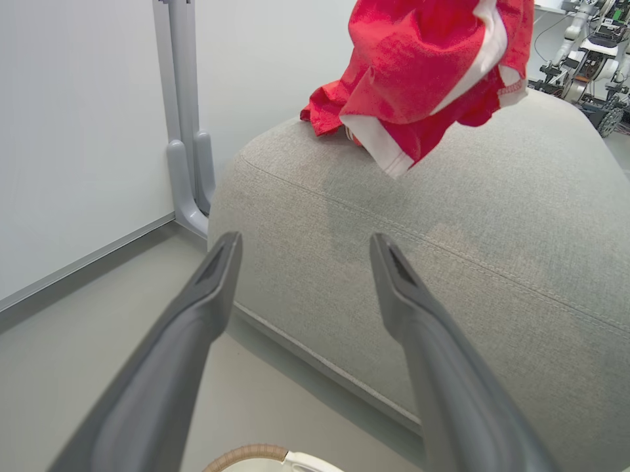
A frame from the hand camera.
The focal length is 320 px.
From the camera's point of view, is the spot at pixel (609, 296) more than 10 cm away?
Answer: Yes
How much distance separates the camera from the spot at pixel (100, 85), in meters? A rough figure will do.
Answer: 0.42 m or so.
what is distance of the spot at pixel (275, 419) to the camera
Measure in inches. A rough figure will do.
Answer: About 18 in.
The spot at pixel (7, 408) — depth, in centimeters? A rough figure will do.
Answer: 38 cm from the camera.
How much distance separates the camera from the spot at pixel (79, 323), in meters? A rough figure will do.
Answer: Maybe 0.50 m.
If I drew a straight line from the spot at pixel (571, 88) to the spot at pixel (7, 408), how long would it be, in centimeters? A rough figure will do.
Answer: Around 254 cm, point to point.
